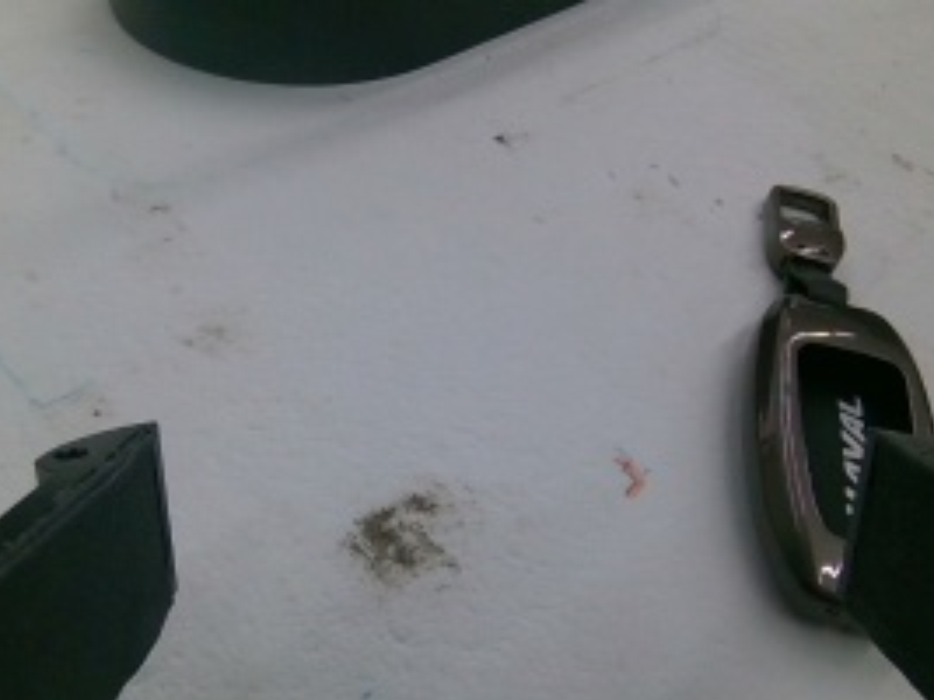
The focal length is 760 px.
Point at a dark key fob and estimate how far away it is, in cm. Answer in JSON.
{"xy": [841, 386], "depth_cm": 18.0}
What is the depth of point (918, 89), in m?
0.32
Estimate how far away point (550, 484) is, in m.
0.17
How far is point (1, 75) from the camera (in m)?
0.26
